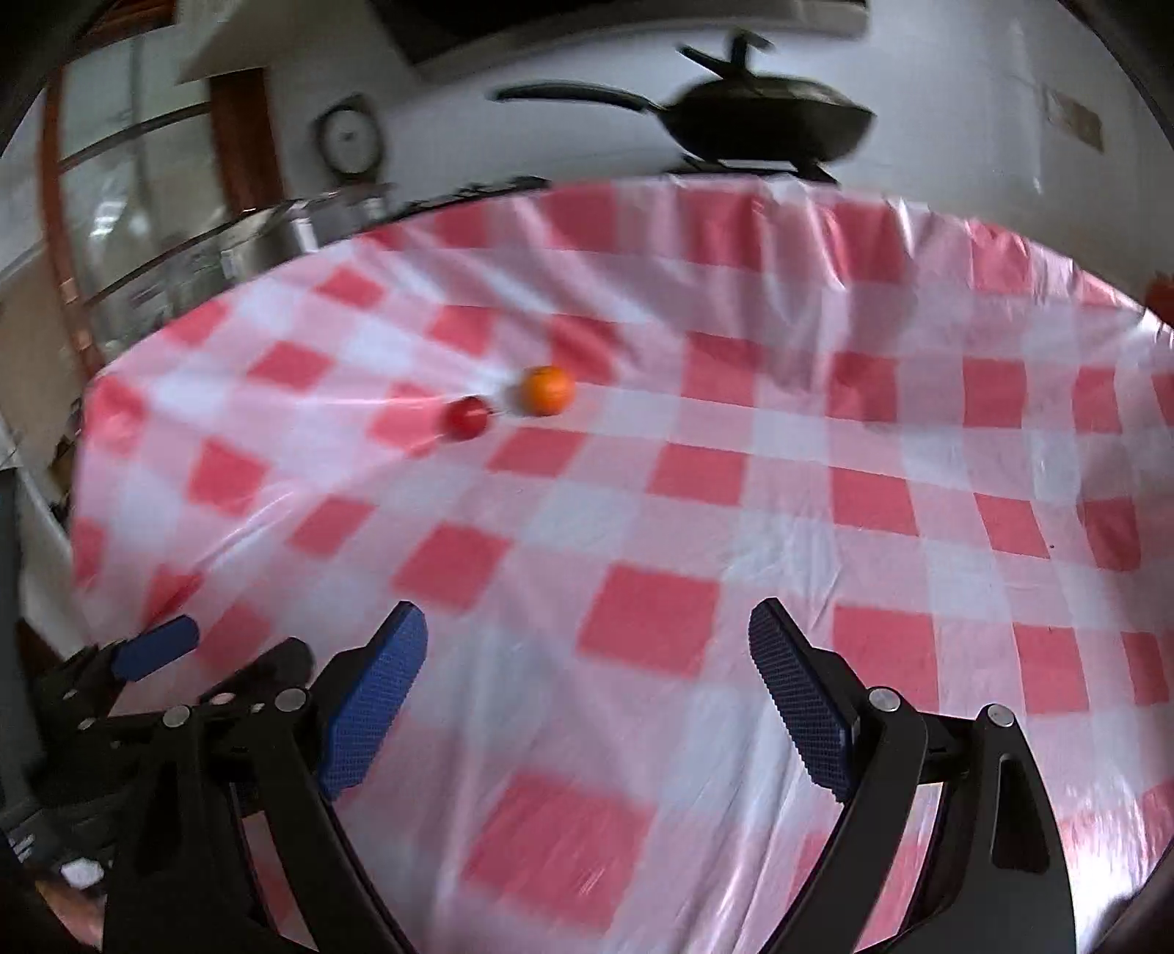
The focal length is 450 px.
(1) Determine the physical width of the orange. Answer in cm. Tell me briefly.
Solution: It measures about 4.5 cm.
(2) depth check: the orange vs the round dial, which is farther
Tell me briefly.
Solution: Probably the round dial.
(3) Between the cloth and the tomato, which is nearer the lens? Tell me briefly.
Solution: Closer: the cloth
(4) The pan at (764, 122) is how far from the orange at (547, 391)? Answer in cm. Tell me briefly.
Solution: That's roughly 40.5 cm.
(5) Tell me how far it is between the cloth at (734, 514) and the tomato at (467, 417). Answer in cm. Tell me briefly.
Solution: My estimate is 20.5 cm.
